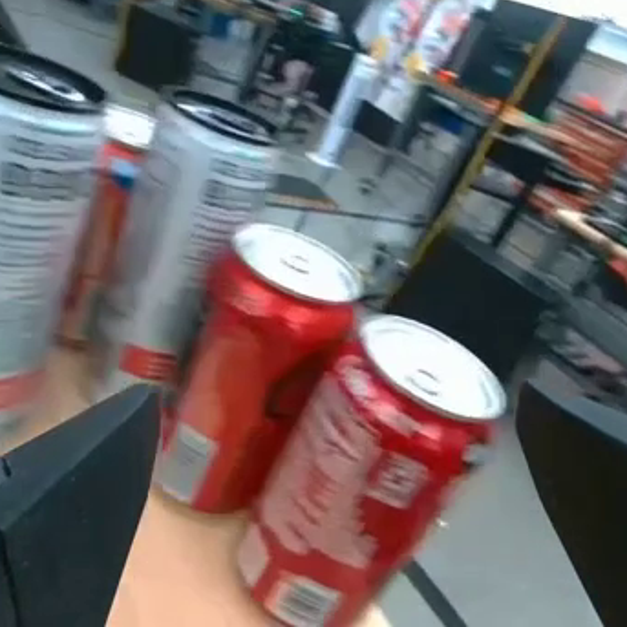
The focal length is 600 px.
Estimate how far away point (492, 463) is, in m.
2.20
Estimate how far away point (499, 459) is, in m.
2.23
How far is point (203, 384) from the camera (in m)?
0.23
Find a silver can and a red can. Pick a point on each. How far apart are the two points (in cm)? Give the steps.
Silver can: at (8, 116), depth ≈ 17.8 cm
Red can: at (390, 441), depth ≈ 18.5 cm
Gap across the image ≈ 15.3 cm
Depth gap = 18.5 - 17.8 = 0.7 cm
Distance = sqrt(gap across the image^2 + depth gap^2) = sqrt(15.3^2 + 0.7^2) = 15.3 cm
